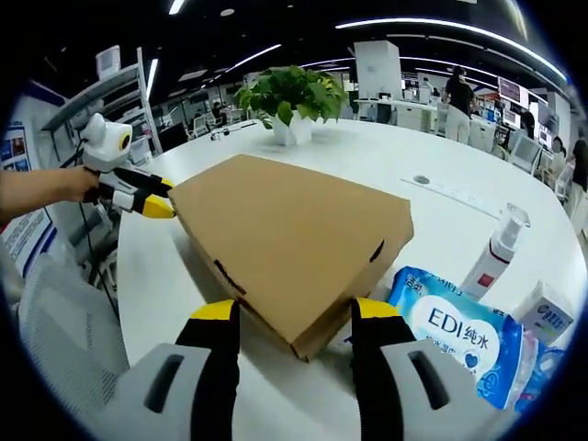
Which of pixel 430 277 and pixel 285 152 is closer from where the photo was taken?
pixel 430 277

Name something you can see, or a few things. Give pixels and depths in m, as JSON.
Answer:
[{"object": "potted plant", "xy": [292, 101], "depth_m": 0.514}]

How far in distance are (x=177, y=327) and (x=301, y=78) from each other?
2.155 ft

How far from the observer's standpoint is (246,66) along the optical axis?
5117 mm

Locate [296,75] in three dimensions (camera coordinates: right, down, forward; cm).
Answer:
(0.4, -42.4, 46.8)

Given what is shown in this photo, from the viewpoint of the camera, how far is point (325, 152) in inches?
21.35

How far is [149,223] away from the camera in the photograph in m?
0.37

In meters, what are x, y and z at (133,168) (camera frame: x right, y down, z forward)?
(-0.266, -0.080, 0.230)

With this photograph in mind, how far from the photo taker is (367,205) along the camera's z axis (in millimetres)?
148

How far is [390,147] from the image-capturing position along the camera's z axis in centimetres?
53.9

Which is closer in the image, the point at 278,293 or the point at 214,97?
the point at 278,293

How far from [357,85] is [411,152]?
5.33m

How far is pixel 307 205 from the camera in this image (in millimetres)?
161

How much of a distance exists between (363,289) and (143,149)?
2.40 meters

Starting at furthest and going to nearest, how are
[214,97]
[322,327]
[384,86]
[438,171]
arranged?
1. [214,97]
2. [384,86]
3. [438,171]
4. [322,327]

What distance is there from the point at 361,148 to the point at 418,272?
48.9 centimetres

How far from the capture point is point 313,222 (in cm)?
14.1

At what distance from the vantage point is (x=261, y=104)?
53.3 centimetres
